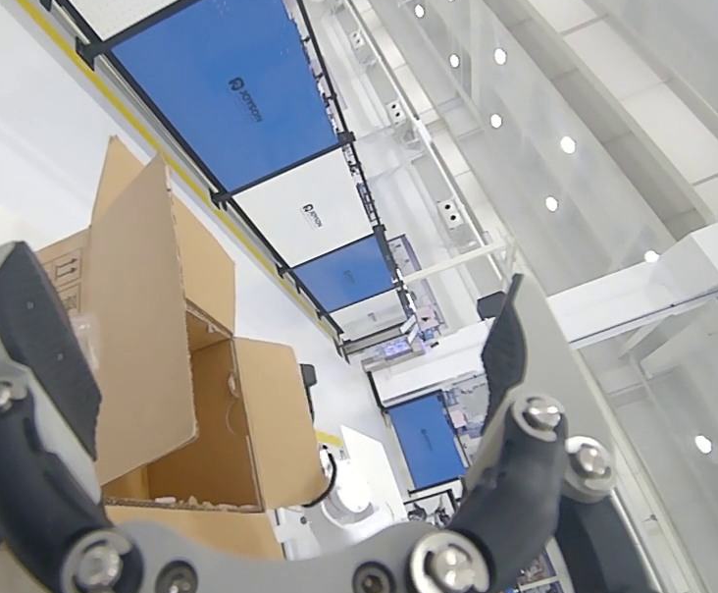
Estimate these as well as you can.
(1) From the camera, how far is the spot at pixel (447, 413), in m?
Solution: Maybe 6.713 meters.
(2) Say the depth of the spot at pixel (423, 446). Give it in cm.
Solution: I'd estimate 662.8 centimeters.
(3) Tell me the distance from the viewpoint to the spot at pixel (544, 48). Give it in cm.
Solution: Estimated at 616.4 centimeters.
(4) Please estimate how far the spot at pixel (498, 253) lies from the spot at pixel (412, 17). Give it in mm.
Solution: Straight line: 4092 millimeters.
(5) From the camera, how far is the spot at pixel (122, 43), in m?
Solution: 2.152 meters or so.
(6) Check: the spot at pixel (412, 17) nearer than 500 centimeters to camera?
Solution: No.
